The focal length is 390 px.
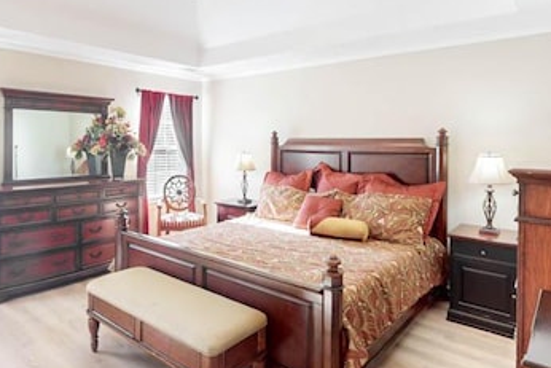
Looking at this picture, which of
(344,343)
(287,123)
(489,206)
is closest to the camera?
(344,343)

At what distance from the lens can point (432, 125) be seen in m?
3.95

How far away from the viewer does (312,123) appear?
15.8 feet

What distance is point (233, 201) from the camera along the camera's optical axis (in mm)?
5312

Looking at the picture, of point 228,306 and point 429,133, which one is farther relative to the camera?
point 429,133

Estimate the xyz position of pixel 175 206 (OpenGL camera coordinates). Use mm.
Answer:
(-1353, -266, -5453)

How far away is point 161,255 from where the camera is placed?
3063 millimetres

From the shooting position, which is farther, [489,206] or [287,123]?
[287,123]

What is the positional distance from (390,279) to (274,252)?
862 mm

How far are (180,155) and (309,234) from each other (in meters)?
2.91

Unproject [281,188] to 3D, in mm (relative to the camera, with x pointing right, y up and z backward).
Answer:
(66, -23, -4348)

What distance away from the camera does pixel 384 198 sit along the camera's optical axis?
3.62 metres

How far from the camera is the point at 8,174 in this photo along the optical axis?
4108mm

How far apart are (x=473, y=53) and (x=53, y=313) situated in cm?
450

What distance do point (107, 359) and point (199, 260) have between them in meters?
0.93

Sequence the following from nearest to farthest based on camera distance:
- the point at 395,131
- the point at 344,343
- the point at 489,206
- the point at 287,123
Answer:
the point at 344,343, the point at 489,206, the point at 395,131, the point at 287,123

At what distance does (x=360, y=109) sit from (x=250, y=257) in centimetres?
233

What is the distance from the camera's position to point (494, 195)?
3.62m

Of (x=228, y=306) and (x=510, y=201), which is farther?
(x=510, y=201)

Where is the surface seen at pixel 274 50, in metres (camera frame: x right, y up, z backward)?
(0.00, 1.57, -4.39)

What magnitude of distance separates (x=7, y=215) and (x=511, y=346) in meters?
4.38

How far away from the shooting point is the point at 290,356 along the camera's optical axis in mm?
2368

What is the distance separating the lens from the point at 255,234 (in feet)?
11.8
